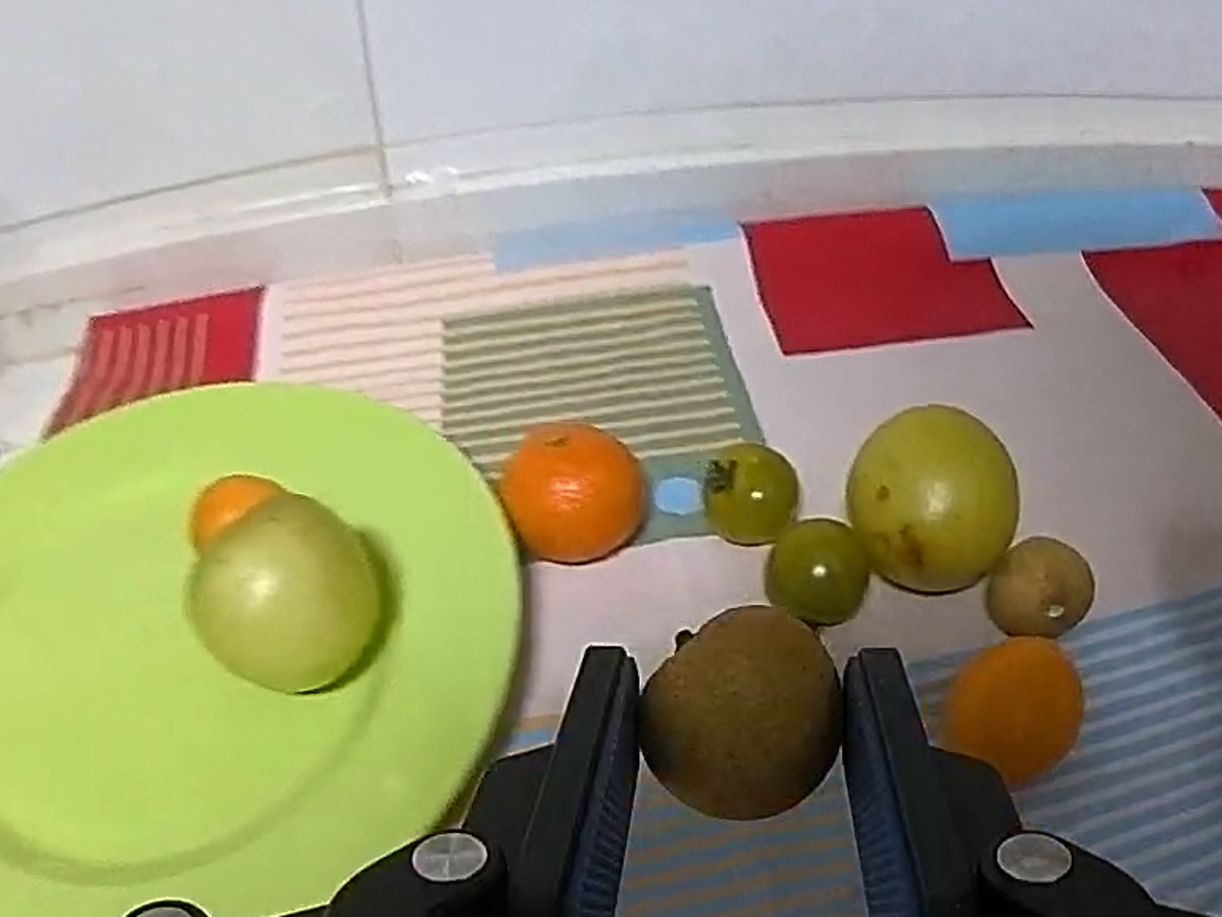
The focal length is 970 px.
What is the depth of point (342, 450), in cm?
29.3
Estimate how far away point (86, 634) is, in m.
0.238
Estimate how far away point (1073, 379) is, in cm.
35.5
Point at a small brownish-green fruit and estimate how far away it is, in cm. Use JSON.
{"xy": [736, 735], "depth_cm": 10.9}
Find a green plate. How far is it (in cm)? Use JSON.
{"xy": [51, 764], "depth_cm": 20.3}
